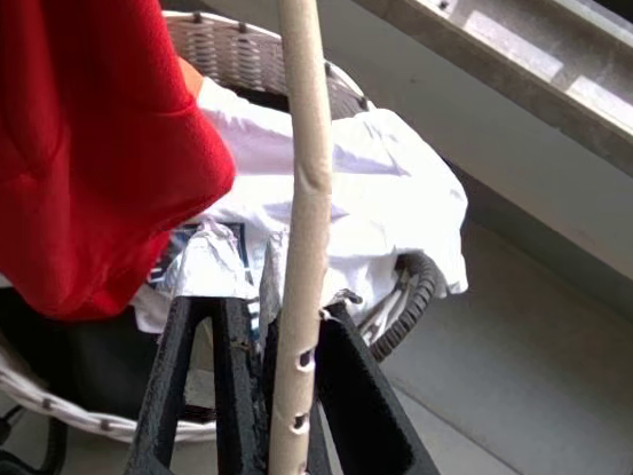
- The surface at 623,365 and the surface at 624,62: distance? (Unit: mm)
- ~374 mm
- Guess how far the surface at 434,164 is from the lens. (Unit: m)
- ~0.574 m
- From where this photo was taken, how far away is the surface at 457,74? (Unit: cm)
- ~77.8 cm
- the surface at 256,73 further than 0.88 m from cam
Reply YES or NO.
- NO
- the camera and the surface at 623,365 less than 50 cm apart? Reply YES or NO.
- NO
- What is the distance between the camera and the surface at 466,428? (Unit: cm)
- ~88.3 cm
